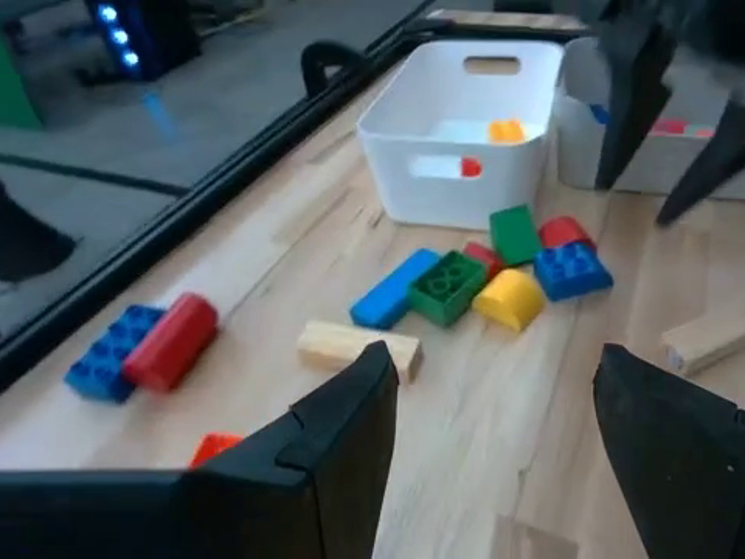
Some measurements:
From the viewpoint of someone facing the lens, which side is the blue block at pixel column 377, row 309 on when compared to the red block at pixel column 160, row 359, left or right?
left
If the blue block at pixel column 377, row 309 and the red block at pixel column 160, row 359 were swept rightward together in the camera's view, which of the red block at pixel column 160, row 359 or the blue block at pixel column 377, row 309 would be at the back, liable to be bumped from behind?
the red block
